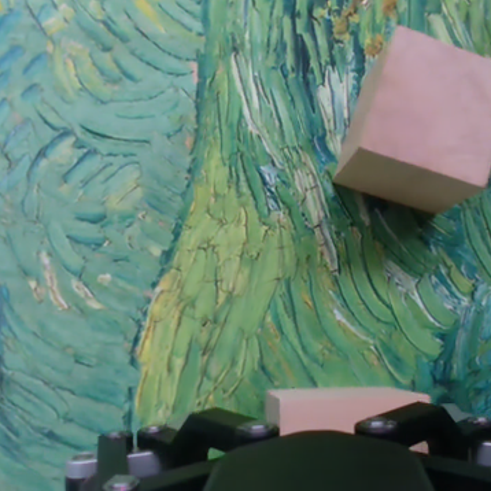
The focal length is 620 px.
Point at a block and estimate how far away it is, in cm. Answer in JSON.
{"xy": [416, 157], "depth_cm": 26.0}
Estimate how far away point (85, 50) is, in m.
0.300
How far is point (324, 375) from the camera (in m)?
0.297
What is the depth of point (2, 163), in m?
0.284
